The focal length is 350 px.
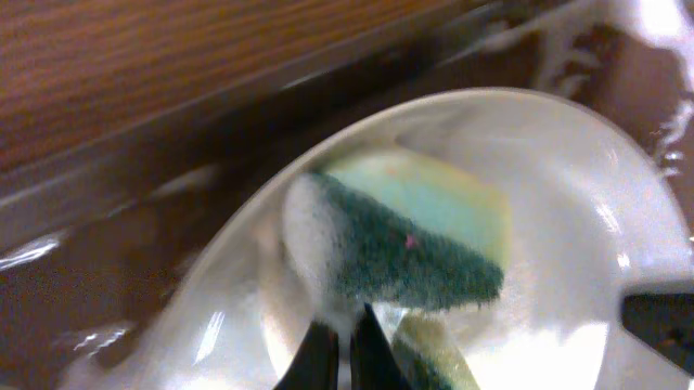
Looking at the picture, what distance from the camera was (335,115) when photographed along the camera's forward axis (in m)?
0.095

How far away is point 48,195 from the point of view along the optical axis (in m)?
0.079

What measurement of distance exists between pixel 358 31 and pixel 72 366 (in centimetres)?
11.3

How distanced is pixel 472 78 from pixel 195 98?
81 mm

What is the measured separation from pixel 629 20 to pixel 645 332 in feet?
0.386

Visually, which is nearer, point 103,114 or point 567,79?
point 103,114

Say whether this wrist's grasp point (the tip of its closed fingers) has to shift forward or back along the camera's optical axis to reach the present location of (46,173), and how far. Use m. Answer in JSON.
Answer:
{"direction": "back", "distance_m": 0.017}

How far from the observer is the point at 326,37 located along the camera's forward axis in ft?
0.312

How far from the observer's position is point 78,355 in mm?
85

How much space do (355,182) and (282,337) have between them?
0.047 m

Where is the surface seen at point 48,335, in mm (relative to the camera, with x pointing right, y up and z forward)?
(-71, -33, 83)

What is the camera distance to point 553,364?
133 millimetres

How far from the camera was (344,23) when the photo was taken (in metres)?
0.096

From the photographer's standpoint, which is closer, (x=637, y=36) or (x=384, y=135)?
(x=384, y=135)

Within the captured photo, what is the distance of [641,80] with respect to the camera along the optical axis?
0.132m

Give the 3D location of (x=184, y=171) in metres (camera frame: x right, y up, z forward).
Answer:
(-0.040, 0.006, 0.087)

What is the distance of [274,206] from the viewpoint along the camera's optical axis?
0.090 meters

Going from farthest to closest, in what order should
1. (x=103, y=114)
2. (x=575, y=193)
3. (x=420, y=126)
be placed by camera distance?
1. (x=575, y=193)
2. (x=420, y=126)
3. (x=103, y=114)

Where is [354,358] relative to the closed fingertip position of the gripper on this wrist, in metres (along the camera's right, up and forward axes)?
(0.002, 0.003, -0.029)

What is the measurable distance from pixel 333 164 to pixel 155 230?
0.155ft

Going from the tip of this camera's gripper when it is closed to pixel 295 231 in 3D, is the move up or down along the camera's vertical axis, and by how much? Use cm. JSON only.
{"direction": "up", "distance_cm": 2.5}

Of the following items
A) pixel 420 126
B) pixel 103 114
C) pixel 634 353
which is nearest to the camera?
pixel 103 114

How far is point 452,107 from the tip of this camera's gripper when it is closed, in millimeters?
69

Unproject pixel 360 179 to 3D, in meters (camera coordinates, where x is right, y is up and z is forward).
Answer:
(0.003, 0.004, 0.088)

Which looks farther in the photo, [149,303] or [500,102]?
[500,102]

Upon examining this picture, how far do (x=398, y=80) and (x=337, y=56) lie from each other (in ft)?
0.061

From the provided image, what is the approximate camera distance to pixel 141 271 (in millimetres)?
87
